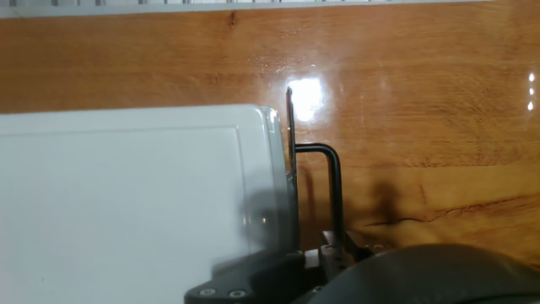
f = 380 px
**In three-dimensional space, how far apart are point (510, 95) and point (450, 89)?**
Approx. 61 mm.

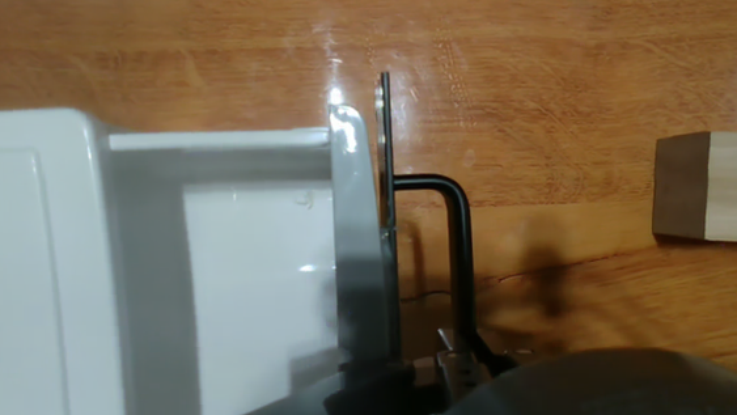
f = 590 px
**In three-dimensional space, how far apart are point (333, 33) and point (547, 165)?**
Approx. 155 mm.

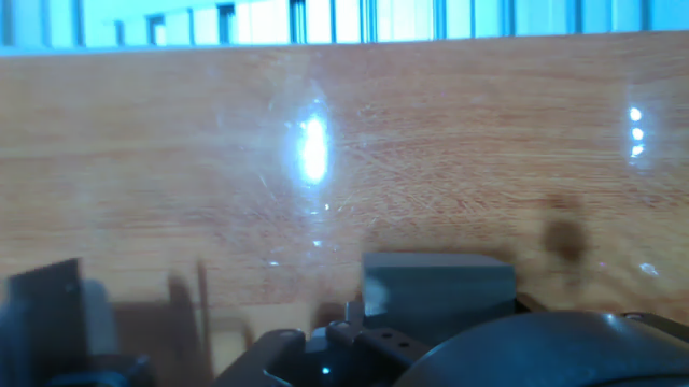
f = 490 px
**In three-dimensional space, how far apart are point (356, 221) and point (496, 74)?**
Approx. 132 mm.

